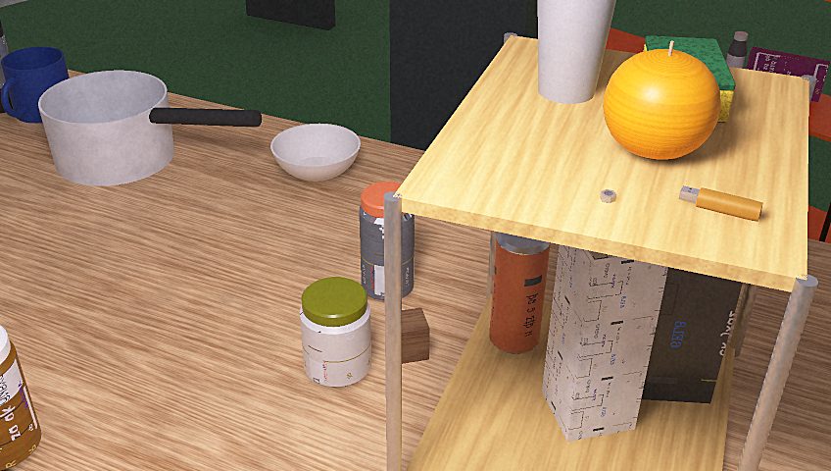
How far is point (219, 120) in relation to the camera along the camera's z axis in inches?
45.91

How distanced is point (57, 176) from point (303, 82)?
2413mm

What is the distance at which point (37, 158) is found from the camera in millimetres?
1294

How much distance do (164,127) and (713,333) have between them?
0.787 meters

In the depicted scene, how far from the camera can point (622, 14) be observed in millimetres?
4272

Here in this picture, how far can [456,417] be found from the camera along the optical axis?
86.8 cm

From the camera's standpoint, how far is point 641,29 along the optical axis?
13.487 feet

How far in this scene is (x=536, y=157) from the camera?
66.7cm

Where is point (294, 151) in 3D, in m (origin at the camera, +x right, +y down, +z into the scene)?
(-0.172, -0.119, 1.287)

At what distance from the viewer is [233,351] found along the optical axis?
37.75 inches

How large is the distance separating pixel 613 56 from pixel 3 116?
3.285 ft

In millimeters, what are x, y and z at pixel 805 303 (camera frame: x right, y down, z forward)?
(235, 41, 548)

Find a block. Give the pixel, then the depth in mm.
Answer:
(415, 336), 929 mm

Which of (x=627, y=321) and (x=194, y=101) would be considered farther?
(x=194, y=101)

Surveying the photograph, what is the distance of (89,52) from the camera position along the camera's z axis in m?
3.839

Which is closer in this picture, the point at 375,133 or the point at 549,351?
the point at 549,351

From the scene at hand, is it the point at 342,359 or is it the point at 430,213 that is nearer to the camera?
the point at 430,213

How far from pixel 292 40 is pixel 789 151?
3.479 meters

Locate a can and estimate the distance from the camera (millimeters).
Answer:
(517, 292), 894 millimeters
